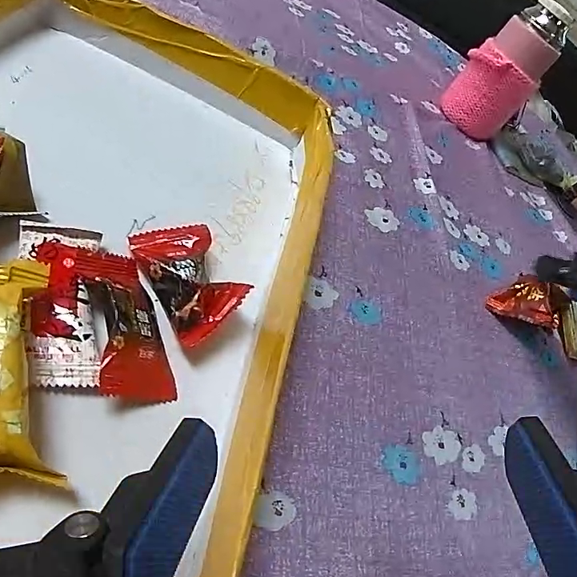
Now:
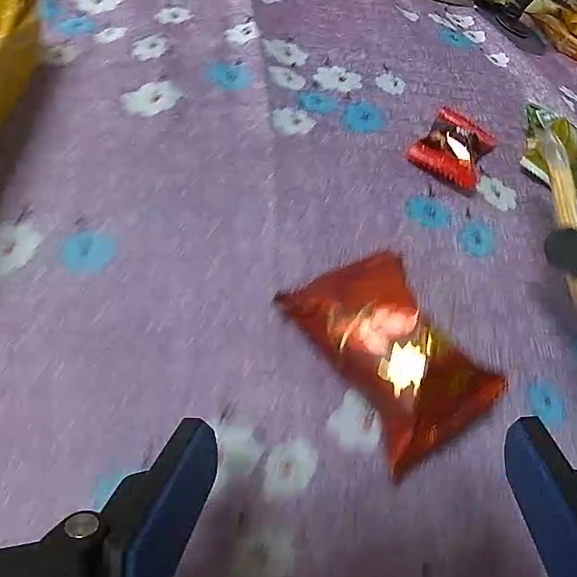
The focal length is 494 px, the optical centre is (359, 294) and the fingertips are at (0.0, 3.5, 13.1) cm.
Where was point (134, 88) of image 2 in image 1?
[371, 207]
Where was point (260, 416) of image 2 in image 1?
[459, 430]
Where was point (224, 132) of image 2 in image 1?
[425, 257]
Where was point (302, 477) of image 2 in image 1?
[477, 465]
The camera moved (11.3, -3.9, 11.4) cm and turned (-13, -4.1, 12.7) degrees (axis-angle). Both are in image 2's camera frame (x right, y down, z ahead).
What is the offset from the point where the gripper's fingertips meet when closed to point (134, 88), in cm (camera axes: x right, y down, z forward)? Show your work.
Match in image 1: (371, 207)
Lens distortion: too large to triangulate
Estimated depth ≈ 19.7 cm
Right of the camera ≈ -10.4 cm
Down from the camera ≈ -9.5 cm
From the fingertips = (right, down, depth) - fingertips = (-10.4, -9.5, 19.7) - (0.0, 3.5, 13.1) = (-10.4, -13.0, 6.6) cm
Would closing now pinch that exact spot? no
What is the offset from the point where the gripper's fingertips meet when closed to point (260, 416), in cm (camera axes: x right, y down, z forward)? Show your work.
Match in image 1: (459, 430)
Lens distortion: small
Without the rotation = (459, 430) rotated by (13, 4.1, -12.7) degrees = (508, 288)
Disparity in x = 508 - 260 = 248 px
Pixels from centre = 508 - 359 = 149 px
Depth = (focal length * move right - pixels from centre * move ahead) / disparity = (494 * 11.3 - 149 * 11.4) / 248 = (5582.2 - 1698.6) / 248 = 3883.6 / 248 = 15.7 cm
Right of the camera ≈ -3.3 cm
Down from the camera ≈ 4.0 cm
From the fingertips = (right, down, depth) - fingertips = (-3.3, 4.0, 15.7) - (0.0, 3.5, 13.1) = (-3.3, 0.5, 2.6) cm
Would closing now pinch that exact spot? no
